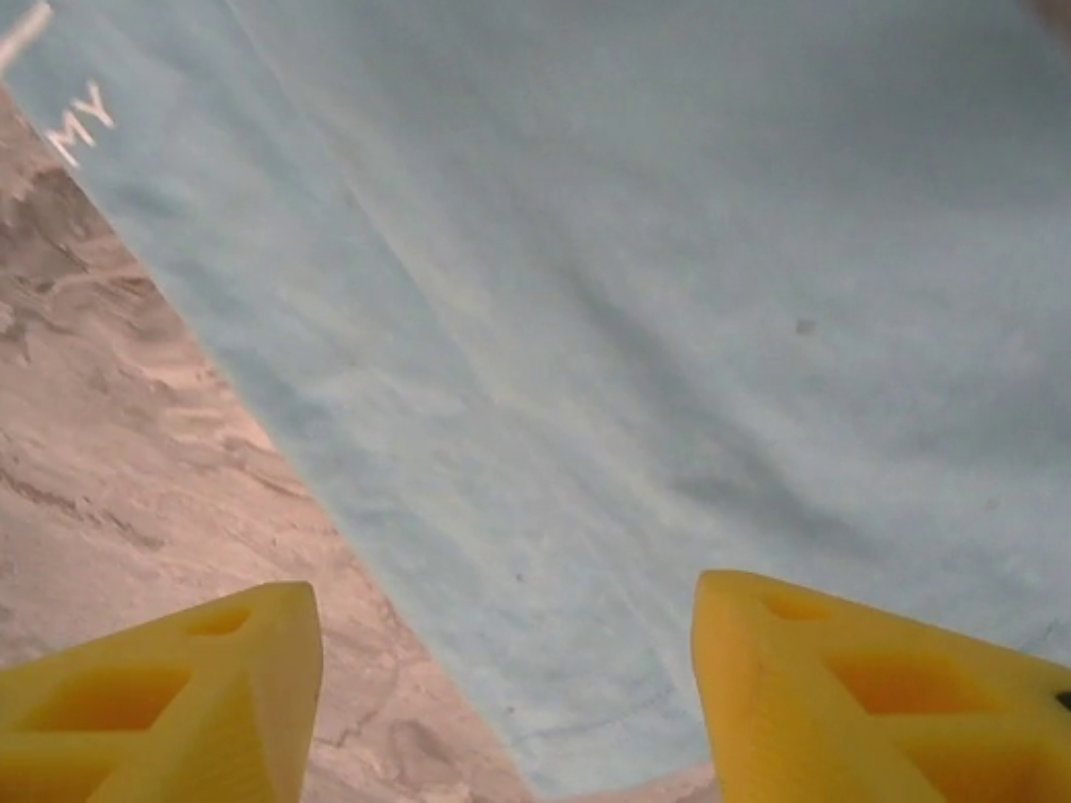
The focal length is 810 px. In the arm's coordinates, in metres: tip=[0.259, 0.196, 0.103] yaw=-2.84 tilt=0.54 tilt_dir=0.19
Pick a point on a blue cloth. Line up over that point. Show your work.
Blue cloth: pixel (614, 184)
Going straight down, the gripper lands at: (729, 334)
Offset right in the image ≈ -0.026 m
Offset up in the image ≈ 0.029 m
Image right, in the arm's axes = (cos(yaw), sin(yaw)) = (cos(-2.84), sin(-2.84)) = (-0.955, -0.297)
Image up, in the arm's axes = (-sin(yaw), cos(yaw)) = (0.297, -0.955)
Move = offset right × image right + offset up × image up = -0.026 × (-0.955, -0.297) + 0.029 × (0.297, -0.955) = (0.033, -0.020) m
Target = tip + move = (0.259, 0.196) + (0.033, -0.020) = (0.292, 0.176) m
Distance to move = √(0.033² + (-0.020)²) = 0.039 m
Lined up before the move (within 0.02 m)? 0.039 ≥ 0.02, so no
